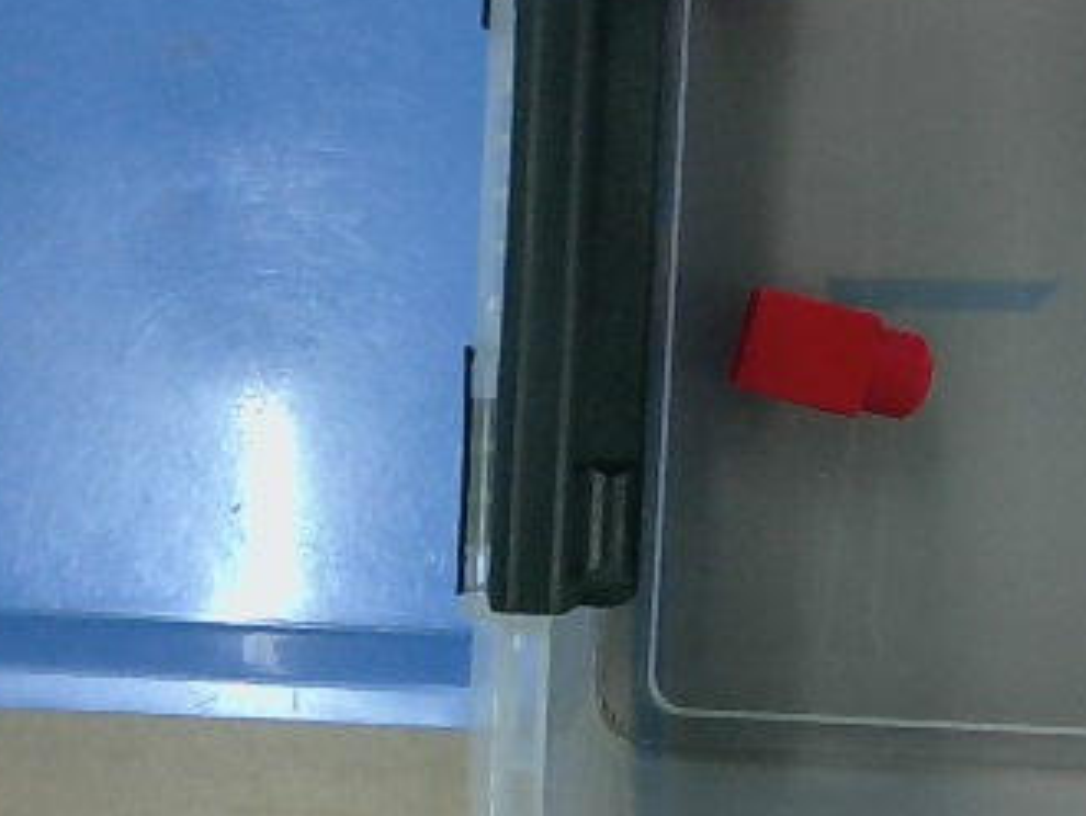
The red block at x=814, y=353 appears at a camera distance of forty-five centimetres.
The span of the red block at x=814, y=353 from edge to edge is three centimetres.
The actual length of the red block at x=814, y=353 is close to six centimetres.
